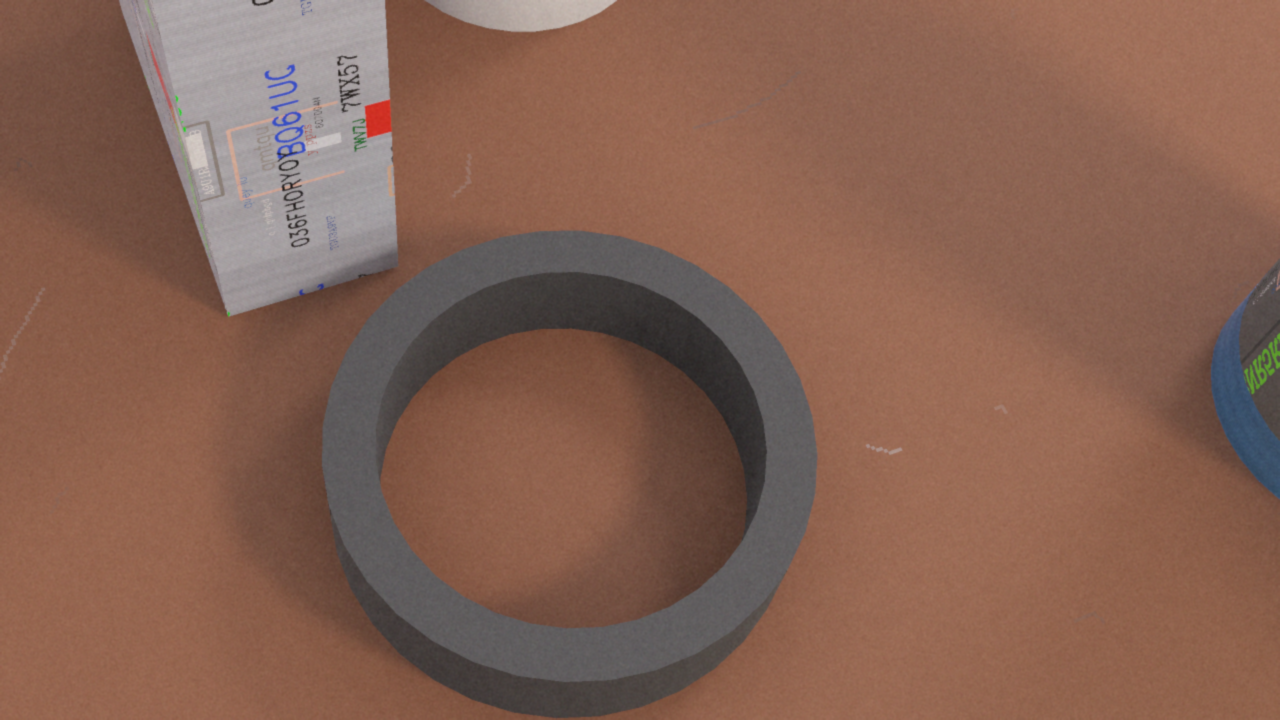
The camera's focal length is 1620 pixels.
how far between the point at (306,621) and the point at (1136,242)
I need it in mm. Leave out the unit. 208
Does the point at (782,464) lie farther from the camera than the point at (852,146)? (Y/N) N.
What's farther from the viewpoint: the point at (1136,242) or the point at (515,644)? point at (1136,242)
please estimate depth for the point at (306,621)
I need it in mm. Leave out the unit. 317
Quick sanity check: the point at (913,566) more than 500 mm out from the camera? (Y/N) N.
